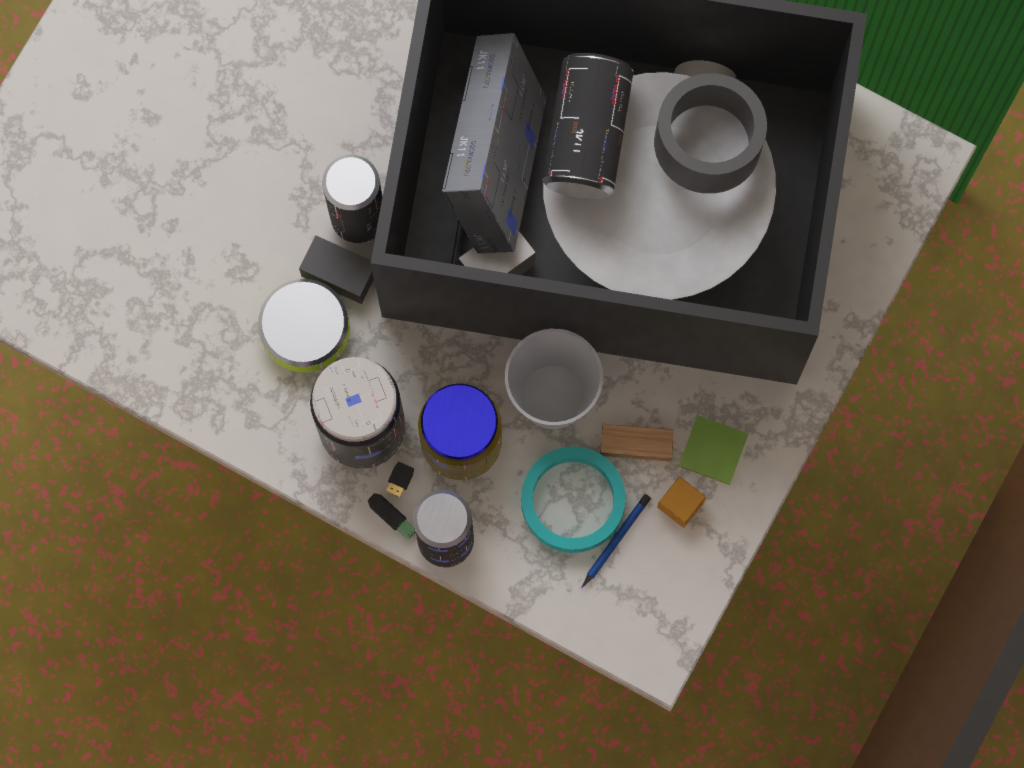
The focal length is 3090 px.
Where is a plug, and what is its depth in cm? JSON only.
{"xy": [390, 515], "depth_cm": 290.1}
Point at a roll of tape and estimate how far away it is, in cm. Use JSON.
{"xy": [722, 98], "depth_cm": 284.0}
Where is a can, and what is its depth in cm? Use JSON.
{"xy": [588, 126], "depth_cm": 279.9}
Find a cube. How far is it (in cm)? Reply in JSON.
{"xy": [681, 502], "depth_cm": 288.2}
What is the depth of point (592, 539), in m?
2.883
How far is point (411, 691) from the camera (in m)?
3.588
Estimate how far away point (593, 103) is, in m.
2.802
